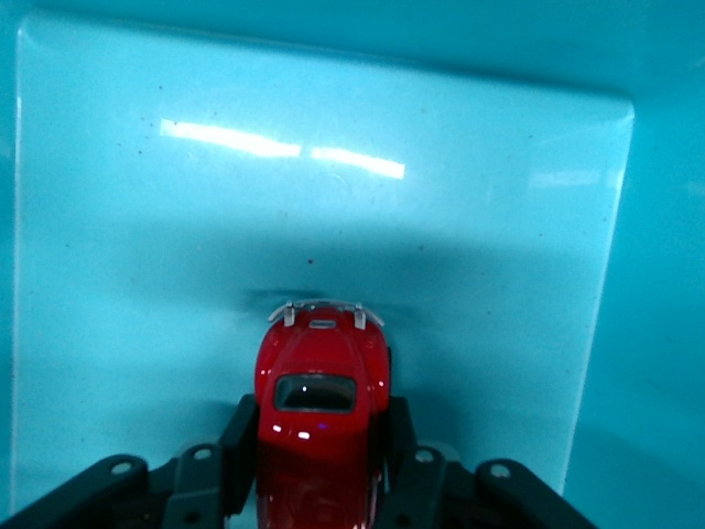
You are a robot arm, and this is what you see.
Find the distance between the red beetle toy near <320, 402> and the spot at pixel <301, 93>. Answer in millimetres. A rough figure will do. Answer in JSON. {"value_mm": 104}
distance the spot at pixel <123, 39> and the spot at pixel <458, 352>
Answer in millimetres. A rough figure will do. Answer in JSON. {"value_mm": 165}
From the spot at pixel <551, 436>, how far is the spot at pixel <549, 198>? Answer in millimetres. A rough figure will do. Answer in JSON. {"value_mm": 96}
Quick one: depth of the red beetle toy near <320, 402>? Answer in millimetres. A rough figure will do. Answer in JSON. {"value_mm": 122}
If you measured from the camera, would the spot at pixel <458, 352> or the spot at pixel <662, 309> be closer? Answer in JSON. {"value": "spot at pixel <662, 309>"}
